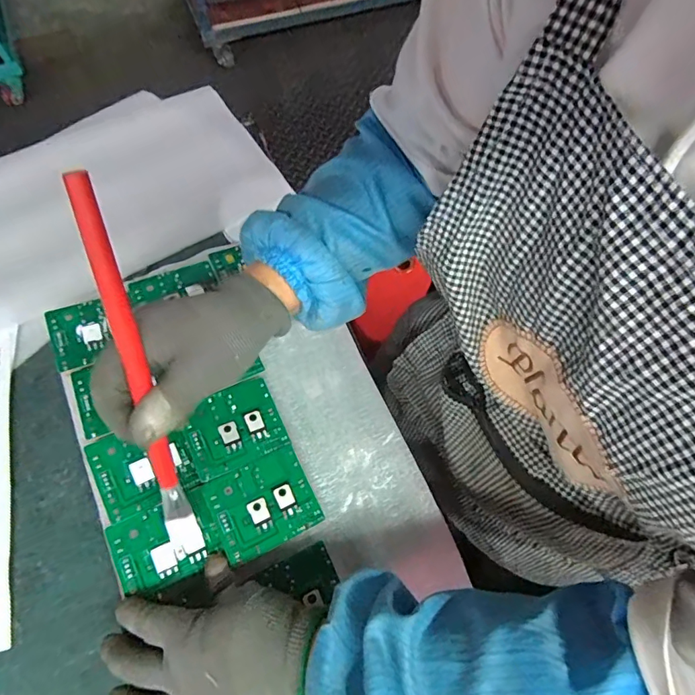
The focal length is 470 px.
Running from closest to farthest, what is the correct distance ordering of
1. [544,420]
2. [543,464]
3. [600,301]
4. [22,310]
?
[600,301] < [544,420] < [543,464] < [22,310]

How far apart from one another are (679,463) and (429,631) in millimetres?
172

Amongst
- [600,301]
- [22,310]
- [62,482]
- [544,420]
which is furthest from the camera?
[22,310]

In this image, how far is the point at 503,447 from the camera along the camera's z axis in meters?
0.352

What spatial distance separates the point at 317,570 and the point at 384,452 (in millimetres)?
112

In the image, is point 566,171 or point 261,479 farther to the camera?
point 261,479

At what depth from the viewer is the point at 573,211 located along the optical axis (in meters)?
0.201

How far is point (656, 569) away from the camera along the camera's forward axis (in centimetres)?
34.9

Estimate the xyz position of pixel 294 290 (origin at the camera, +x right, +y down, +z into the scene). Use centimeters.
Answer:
(-3.8, -4.1, 33.5)

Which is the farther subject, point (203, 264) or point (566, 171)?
point (203, 264)

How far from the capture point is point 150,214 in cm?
55.4

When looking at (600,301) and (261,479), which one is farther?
(261,479)

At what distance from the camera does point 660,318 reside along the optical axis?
0.171 metres

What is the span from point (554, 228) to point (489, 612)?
0.211 metres

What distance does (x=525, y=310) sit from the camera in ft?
0.785

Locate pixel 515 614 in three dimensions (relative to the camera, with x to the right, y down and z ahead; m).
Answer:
(0.092, 0.146, 0.255)

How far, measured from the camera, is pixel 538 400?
267 millimetres

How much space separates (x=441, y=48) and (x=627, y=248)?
17.4 centimetres

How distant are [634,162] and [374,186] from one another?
196mm

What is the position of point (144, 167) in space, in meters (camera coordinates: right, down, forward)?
(-0.262, -0.232, 0.601)

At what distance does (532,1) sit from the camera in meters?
0.195

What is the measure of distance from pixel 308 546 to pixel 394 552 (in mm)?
73

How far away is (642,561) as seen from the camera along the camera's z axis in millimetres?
352
